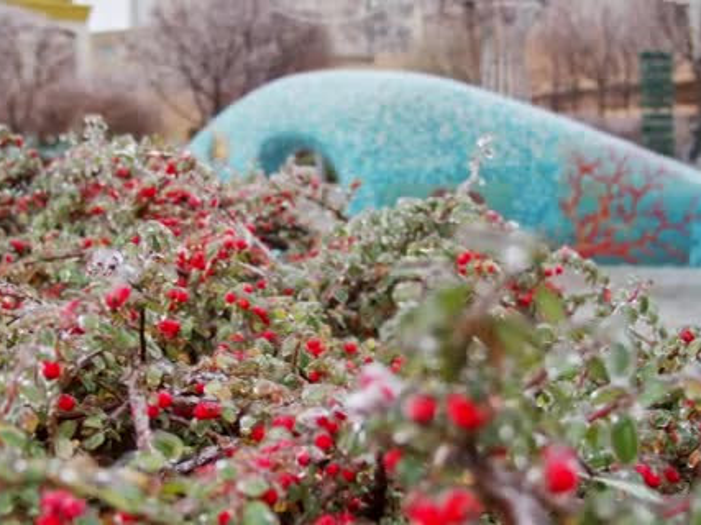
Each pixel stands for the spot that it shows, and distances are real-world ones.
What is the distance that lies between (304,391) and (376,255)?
113cm

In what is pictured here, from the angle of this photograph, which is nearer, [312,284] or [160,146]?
[312,284]

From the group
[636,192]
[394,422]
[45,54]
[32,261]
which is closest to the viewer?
[394,422]

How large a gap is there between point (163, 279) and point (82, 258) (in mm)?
844

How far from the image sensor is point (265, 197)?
325cm

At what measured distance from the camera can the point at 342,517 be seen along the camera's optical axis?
3.33 feet

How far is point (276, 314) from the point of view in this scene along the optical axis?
5.65ft

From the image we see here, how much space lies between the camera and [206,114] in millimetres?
16311

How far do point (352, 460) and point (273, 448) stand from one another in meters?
0.09

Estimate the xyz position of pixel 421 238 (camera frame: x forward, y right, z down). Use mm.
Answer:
(2416, 195, -66)

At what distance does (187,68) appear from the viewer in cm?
1590

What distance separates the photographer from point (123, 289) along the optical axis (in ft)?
3.58

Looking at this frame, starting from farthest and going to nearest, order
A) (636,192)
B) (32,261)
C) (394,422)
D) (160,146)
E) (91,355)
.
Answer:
(636,192)
(160,146)
(32,261)
(91,355)
(394,422)

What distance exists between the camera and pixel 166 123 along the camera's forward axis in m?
16.6

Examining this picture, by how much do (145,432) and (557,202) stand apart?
17.3ft

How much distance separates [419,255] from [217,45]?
47.4ft

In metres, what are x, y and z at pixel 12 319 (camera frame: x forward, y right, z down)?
(1.41, -0.56, 0.09)

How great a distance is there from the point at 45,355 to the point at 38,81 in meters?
14.7

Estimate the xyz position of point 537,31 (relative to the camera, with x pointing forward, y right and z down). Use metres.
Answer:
(13.71, 2.91, -3.60)

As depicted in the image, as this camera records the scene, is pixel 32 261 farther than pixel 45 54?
No

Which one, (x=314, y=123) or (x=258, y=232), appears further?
(x=314, y=123)

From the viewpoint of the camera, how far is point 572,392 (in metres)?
1.06

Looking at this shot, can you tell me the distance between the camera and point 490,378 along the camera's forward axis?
0.66 metres
